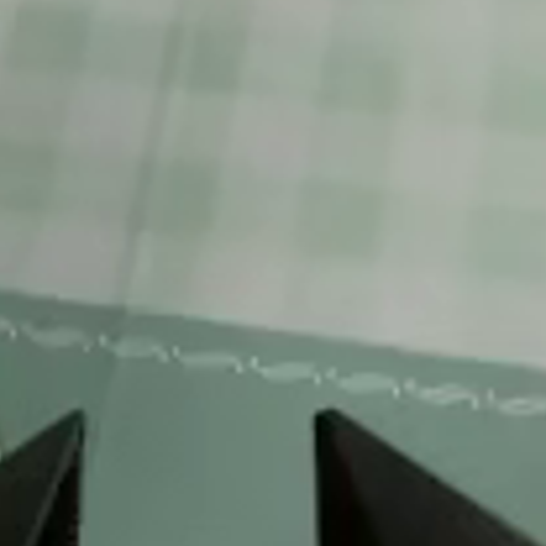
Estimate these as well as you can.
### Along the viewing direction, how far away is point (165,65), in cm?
60.1

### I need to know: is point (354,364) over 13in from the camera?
Yes

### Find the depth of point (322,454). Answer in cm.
18.8

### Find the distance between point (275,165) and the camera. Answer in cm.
58.6

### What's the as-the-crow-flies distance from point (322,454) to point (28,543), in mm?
55

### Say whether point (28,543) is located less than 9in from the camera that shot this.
Yes

